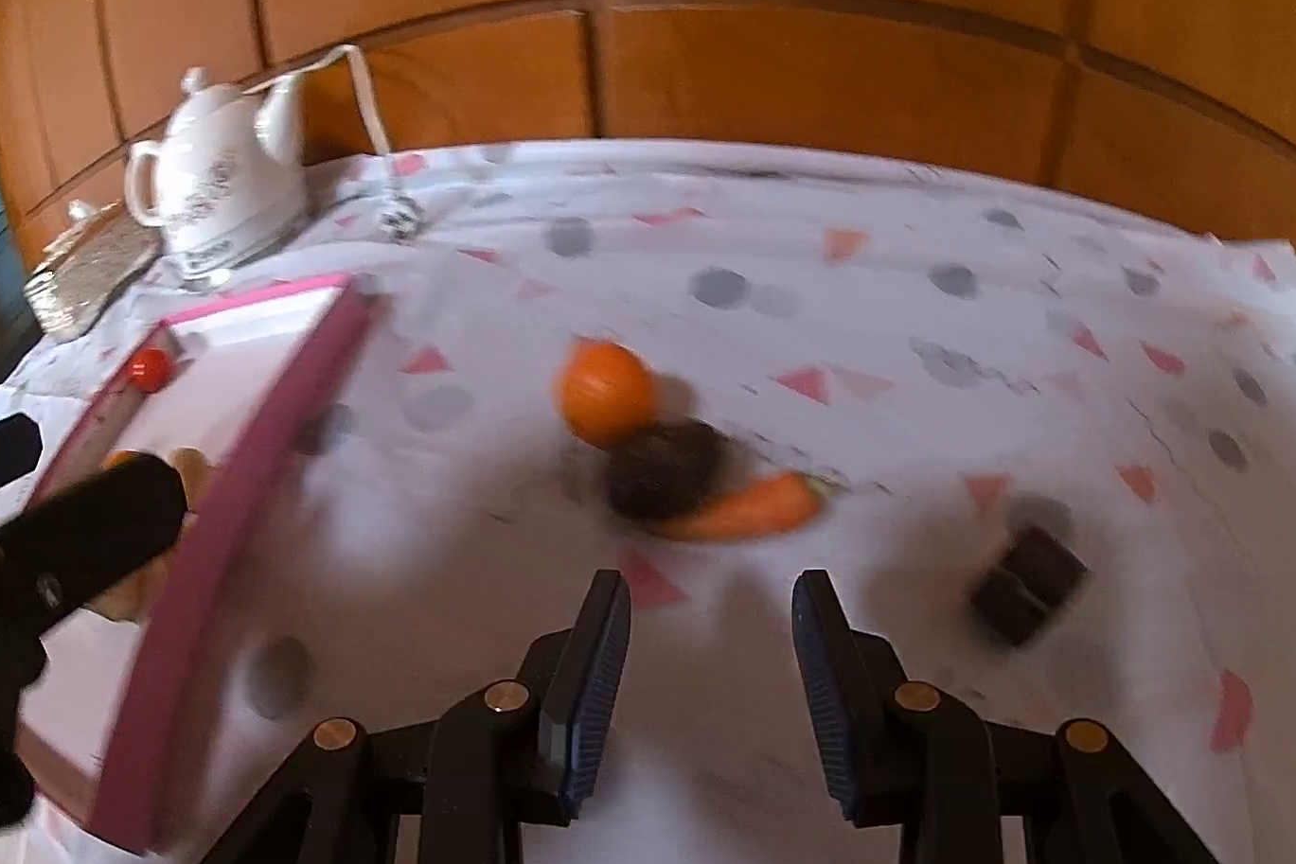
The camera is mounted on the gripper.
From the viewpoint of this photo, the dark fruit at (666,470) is 189 mm away.
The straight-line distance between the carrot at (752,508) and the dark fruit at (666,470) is 31 mm.
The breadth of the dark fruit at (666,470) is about 43 mm.
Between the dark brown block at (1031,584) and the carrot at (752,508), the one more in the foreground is the dark brown block.
